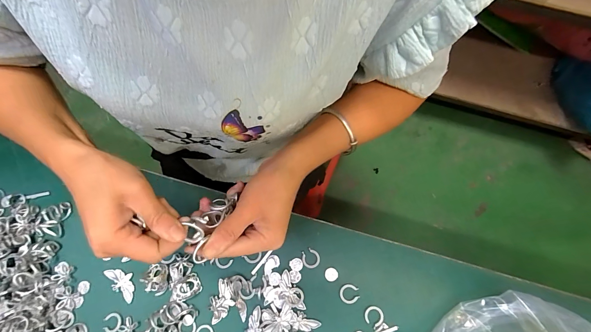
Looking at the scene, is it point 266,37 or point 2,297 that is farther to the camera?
point 2,297

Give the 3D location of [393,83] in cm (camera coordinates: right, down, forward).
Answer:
(10.7, -9.0, 31.2)

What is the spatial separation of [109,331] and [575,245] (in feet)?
4.34

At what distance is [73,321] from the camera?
1.123 ft

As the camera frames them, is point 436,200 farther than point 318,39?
Yes

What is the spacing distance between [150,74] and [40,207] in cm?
30.0

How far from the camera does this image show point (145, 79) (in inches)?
8.43

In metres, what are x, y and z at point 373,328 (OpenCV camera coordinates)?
(0.090, 0.188, 0.331)

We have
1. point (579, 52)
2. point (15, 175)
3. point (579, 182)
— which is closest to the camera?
point (15, 175)

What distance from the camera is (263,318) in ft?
1.10

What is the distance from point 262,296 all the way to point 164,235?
0.16 meters

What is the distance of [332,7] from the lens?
18.4 cm

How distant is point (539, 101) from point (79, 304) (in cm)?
120.7

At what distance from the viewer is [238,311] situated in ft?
1.11

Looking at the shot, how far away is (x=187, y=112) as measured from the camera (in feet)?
0.77

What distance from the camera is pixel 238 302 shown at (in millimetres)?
341

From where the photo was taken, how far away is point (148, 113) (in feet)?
0.77

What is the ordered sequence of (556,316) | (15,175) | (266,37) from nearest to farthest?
(266,37), (556,316), (15,175)

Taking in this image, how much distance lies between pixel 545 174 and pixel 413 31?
1.18m

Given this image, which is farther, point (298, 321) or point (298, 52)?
point (298, 321)

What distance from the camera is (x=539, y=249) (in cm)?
97.2

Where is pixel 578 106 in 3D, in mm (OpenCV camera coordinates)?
(819, -172, 833)

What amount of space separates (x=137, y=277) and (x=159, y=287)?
0.03 metres
